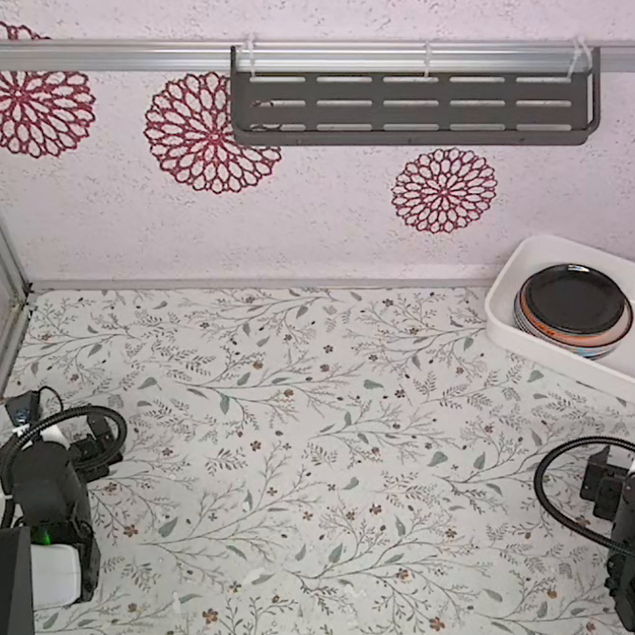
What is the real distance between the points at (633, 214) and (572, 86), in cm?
31.3
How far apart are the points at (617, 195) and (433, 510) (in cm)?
61.3
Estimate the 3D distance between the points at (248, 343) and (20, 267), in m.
0.440
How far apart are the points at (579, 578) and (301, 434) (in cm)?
42.4
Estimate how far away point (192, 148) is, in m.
1.085
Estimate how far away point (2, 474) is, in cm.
84.2
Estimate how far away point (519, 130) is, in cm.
96.5
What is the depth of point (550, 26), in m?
0.944
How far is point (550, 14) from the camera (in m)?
0.932
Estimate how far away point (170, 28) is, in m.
0.942
